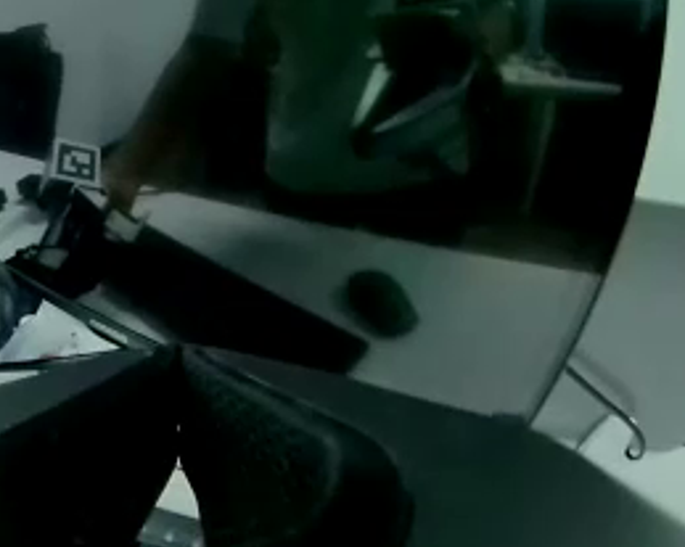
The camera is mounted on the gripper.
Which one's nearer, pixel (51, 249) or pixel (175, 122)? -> Pixel (175, 122)
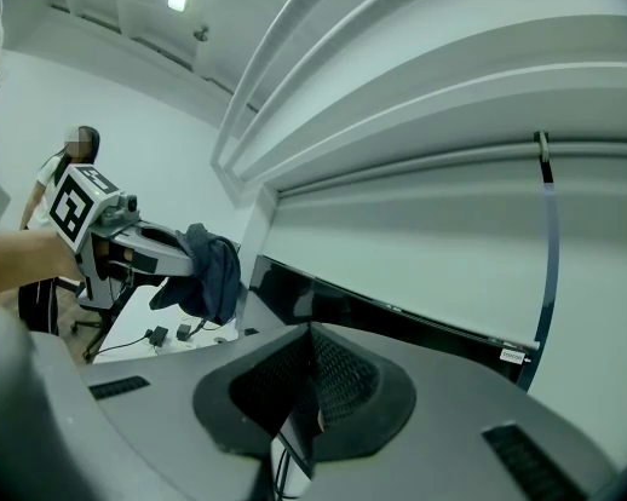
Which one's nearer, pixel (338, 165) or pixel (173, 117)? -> Pixel (338, 165)
